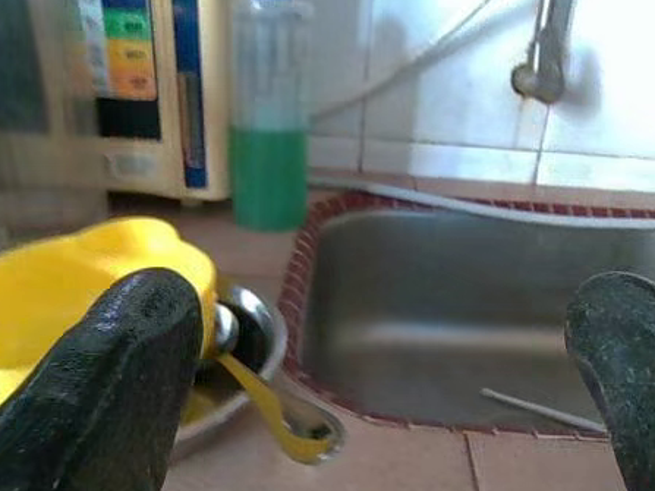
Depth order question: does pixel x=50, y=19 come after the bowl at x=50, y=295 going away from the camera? yes
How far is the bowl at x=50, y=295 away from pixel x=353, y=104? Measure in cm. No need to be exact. ~41 cm
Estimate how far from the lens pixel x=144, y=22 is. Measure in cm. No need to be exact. Roughly 42 cm.
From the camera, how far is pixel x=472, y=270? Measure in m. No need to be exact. It's about 0.58 m away.
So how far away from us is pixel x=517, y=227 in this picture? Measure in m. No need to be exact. Looks like 0.56 m.
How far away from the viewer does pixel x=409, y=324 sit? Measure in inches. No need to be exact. The camera is 24 in from pixel x=409, y=324.
